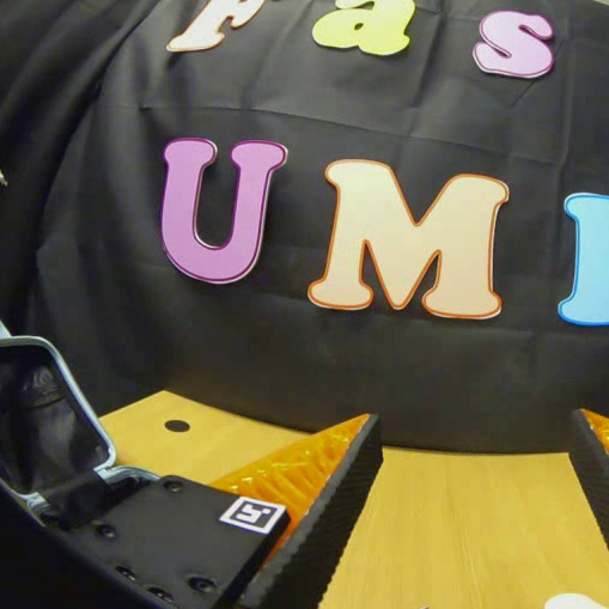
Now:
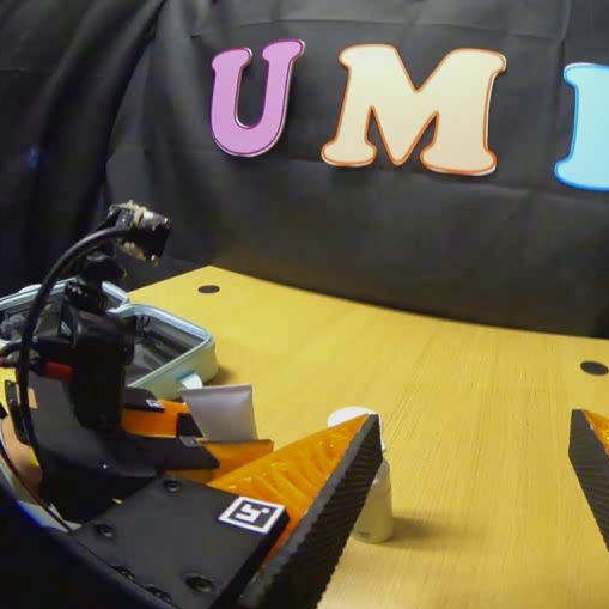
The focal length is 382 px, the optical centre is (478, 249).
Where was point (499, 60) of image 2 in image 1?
[502, 189]
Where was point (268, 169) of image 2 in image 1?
[236, 298]
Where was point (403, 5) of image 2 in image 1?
[397, 109]
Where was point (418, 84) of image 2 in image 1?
[417, 216]
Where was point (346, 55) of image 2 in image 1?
[334, 171]
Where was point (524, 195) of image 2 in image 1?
[528, 336]
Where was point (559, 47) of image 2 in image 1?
[559, 173]
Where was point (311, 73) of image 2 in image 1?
[291, 188]
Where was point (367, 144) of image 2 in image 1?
[362, 285]
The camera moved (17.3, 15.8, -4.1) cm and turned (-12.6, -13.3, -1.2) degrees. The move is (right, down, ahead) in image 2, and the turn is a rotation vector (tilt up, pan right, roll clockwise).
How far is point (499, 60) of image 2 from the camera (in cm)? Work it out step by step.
Match in image 1: (502, 189)
Lens distortion: too large to triangulate
Estimated depth: about 70.8 cm
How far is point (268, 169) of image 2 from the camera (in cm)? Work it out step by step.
Match in image 1: (236, 298)
Lens distortion: too large to triangulate
Estimated depth: about 74.5 cm
